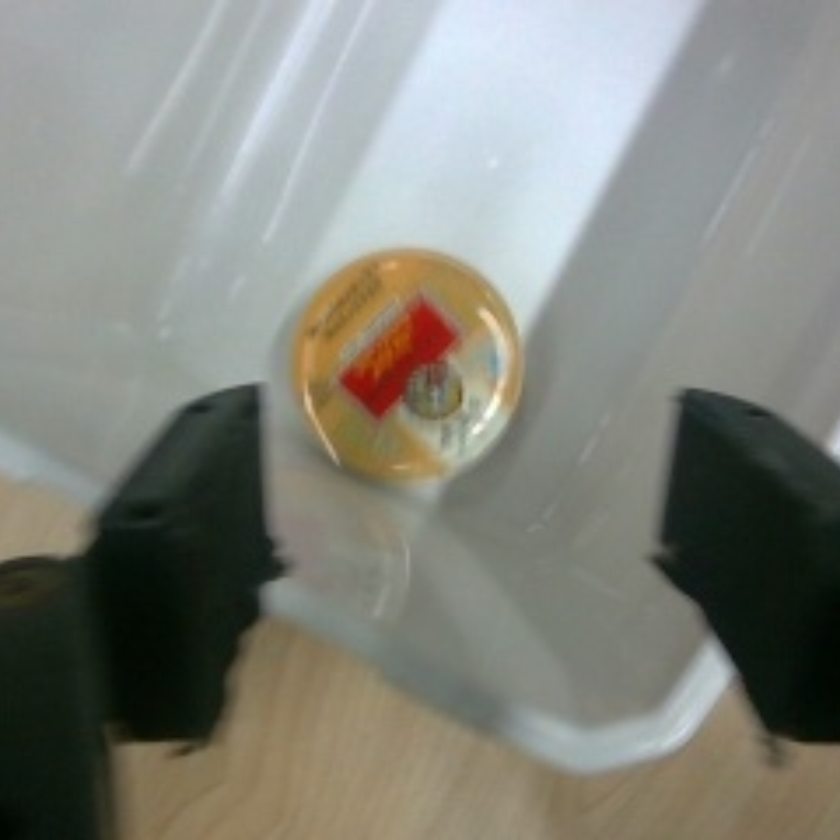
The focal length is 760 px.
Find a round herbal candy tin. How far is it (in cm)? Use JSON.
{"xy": [407, 376], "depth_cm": 22.5}
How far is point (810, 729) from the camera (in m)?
0.078
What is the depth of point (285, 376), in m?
0.258
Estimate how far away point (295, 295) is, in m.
0.257
